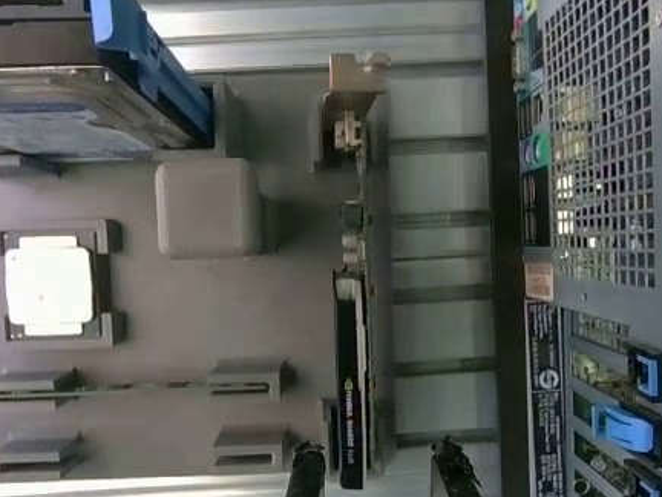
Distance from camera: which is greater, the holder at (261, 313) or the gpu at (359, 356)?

I'd go with the holder.

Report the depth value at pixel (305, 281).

Roughly 32.0 centimetres from the viewpoint.

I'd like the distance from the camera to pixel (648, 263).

Roughly 18.5 centimetres.

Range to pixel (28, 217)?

Its depth is about 31.7 centimetres.

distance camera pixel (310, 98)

Looks like 32.1 centimetres.

